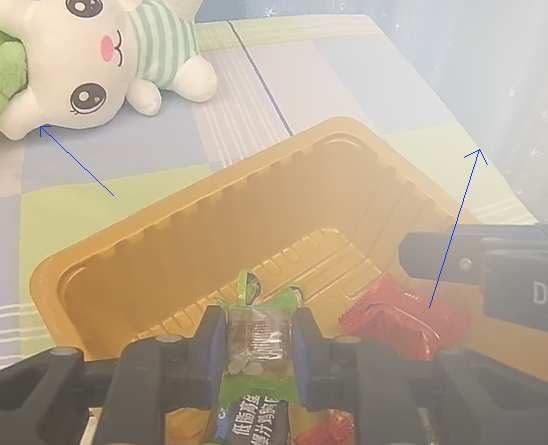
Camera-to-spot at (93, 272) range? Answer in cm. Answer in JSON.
{"estimate_cm": 22.6}
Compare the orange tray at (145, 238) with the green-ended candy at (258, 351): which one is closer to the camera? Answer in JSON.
{"estimate": "green-ended candy"}
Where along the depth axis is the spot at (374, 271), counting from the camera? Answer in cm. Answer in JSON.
{"estimate_cm": 30.4}
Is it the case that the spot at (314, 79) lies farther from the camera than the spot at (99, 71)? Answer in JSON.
{"estimate": true}
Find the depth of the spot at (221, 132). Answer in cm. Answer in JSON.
{"estimate_cm": 39.0}
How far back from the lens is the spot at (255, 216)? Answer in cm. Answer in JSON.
{"estimate_cm": 28.1}
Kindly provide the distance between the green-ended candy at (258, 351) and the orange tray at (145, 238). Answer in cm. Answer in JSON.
{"estimate_cm": 11.9}
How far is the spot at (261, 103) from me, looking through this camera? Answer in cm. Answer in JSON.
{"estimate_cm": 41.8}
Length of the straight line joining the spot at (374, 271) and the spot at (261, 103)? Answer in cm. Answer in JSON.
{"estimate_cm": 19.3}
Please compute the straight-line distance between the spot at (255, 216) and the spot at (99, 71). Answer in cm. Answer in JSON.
{"estimate_cm": 17.6}
